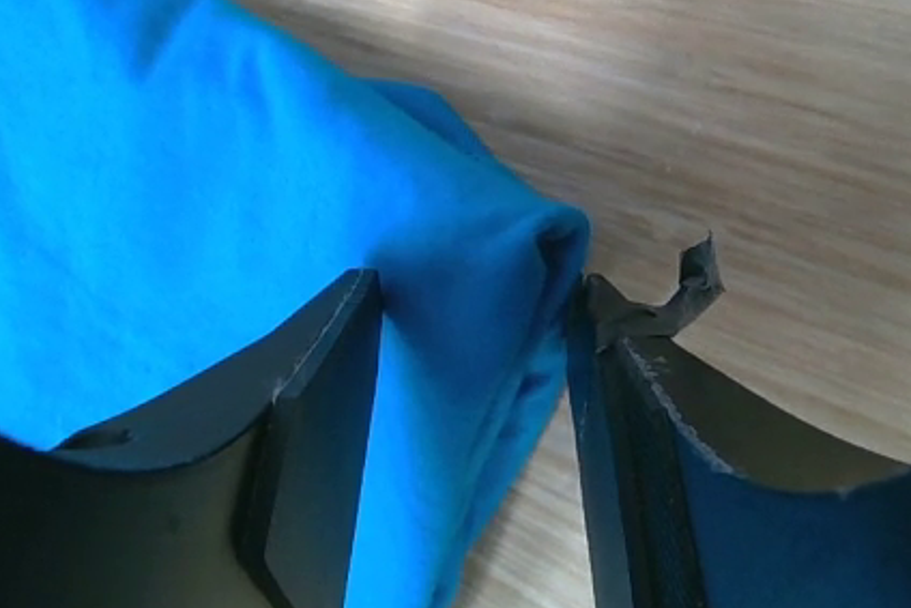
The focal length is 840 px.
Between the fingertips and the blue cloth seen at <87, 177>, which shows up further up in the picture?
the blue cloth seen at <87, 177>
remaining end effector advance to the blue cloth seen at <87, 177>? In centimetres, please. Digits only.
4.8
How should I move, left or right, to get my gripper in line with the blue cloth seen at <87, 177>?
left
